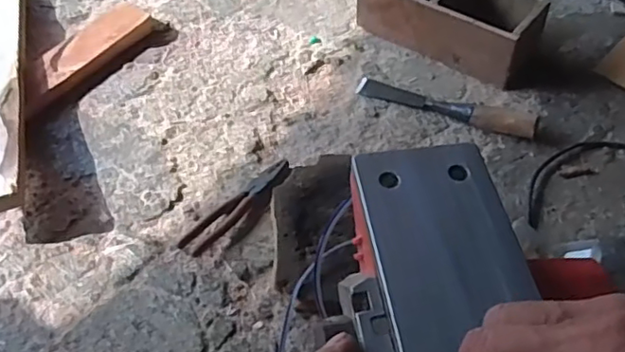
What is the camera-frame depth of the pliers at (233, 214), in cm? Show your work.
Edge pixels: (179, 249), (288, 161)
Physical size across the view ≈ 19.4 cm
Size in pixels = √((288 - 179)² + (249 - 161)²) = 140 px
Focal length ≈ 580 px
Distance from the camera = focal length × physical size / size in pixels = 580 × 19.4 / 140 = 80.4 cm
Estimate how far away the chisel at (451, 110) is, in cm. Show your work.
Edge pixels: (356, 88), (538, 128)
Physical size across the view ≈ 29.2 cm
Size in pixels = √((538 - 356)² + (128 - 88)²) = 186 px
Distance from the camera = focal length × physical size / size in pixels = 580 × 29.2 / 186 = 91.1 cm
